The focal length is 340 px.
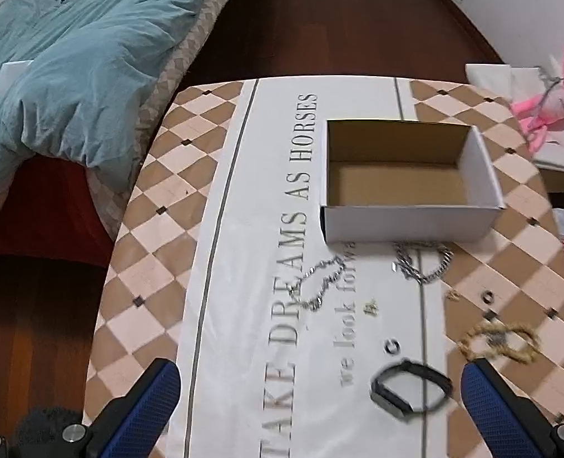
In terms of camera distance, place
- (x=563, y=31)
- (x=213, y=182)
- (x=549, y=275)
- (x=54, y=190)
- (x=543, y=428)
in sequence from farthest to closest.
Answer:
1. (x=563, y=31)
2. (x=54, y=190)
3. (x=213, y=182)
4. (x=549, y=275)
5. (x=543, y=428)

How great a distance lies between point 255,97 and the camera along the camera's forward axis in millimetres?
518

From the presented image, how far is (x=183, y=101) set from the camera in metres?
0.544

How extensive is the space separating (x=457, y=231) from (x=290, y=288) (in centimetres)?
18.7

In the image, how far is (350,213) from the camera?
316mm

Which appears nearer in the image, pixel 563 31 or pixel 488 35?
pixel 563 31

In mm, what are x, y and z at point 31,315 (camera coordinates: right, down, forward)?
(-847, 257, 887)

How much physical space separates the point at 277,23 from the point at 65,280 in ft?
5.053

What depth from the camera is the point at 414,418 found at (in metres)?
0.262

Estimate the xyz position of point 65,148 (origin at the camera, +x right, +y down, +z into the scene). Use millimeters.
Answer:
(-330, -128, 433)

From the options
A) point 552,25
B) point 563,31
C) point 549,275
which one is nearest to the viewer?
point 549,275

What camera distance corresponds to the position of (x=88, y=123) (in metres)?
0.429

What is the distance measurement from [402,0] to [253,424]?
2.226 meters

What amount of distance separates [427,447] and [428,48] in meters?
1.601

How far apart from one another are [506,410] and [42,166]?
65.5 centimetres

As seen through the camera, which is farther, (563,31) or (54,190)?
(563,31)

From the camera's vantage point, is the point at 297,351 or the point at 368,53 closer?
the point at 297,351

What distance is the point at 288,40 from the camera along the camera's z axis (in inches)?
57.10

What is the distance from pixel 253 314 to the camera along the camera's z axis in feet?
1.111

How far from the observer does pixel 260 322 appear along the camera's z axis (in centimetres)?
33.4

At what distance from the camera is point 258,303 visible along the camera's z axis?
34.4 centimetres

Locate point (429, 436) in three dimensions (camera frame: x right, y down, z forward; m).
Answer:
(0.132, 0.190, 0.251)

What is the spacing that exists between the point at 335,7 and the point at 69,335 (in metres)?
1.973
